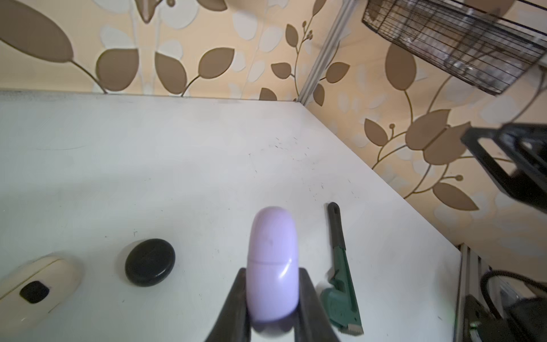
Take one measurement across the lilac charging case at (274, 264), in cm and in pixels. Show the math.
True size ≈ 1.9 cm
Endpoints: (247, 264), (298, 264)
Size in the image = 298 - 247 = 51 px
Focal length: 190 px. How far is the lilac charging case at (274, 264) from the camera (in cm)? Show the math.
Distance from the camera = focal length × true size / size in the image = 190 × 1.9 / 51 = 7.1 cm
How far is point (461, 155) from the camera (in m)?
0.537
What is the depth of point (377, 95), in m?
0.662
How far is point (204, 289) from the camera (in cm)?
23.6
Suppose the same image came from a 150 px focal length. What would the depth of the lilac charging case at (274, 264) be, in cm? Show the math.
Distance from the camera = focal length × true size / size in the image = 150 × 1.9 / 51 = 5.6 cm
